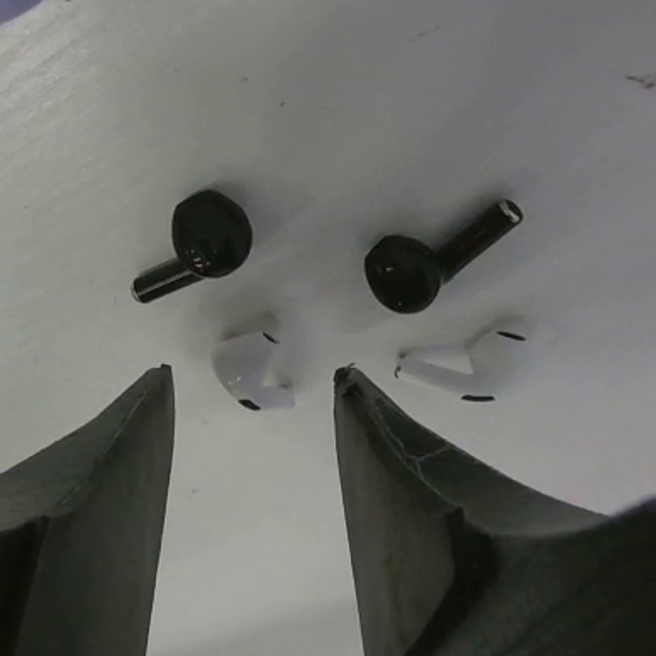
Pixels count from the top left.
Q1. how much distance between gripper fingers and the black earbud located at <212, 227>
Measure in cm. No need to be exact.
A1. 4

